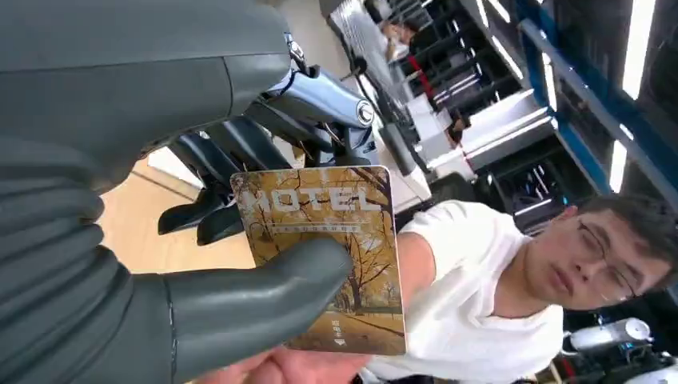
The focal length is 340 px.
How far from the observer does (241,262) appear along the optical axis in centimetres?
49.2
